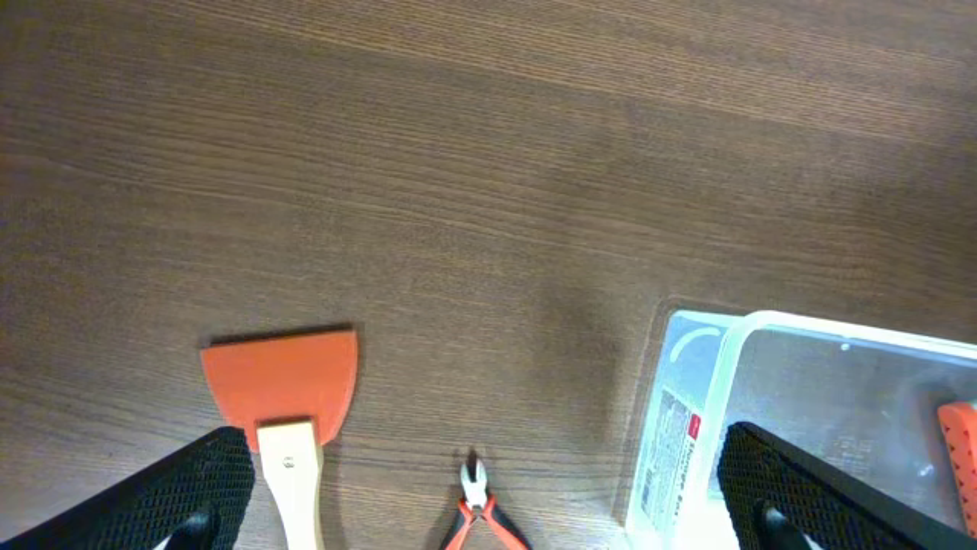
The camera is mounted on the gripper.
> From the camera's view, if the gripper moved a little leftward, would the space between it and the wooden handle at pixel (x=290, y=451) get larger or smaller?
smaller
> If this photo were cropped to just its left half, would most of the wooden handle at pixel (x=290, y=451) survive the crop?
yes
